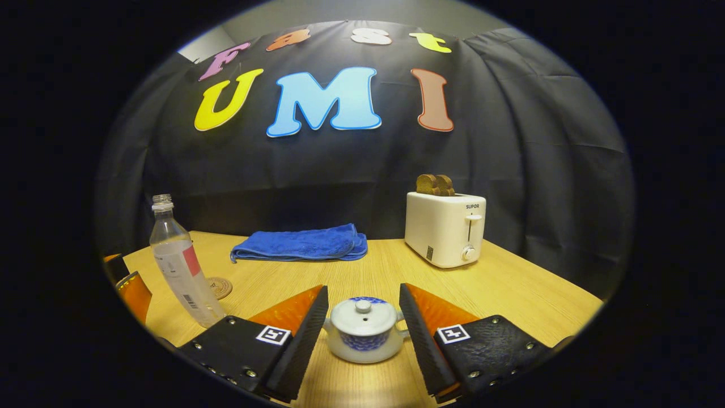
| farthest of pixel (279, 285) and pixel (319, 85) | pixel (319, 85) |
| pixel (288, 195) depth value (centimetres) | 52.4 |
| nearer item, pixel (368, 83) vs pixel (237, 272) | pixel (237, 272) |
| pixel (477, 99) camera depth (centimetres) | 51.8 |
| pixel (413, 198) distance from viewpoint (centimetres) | 45.1 |
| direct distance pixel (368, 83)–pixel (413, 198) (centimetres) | 47.6 |
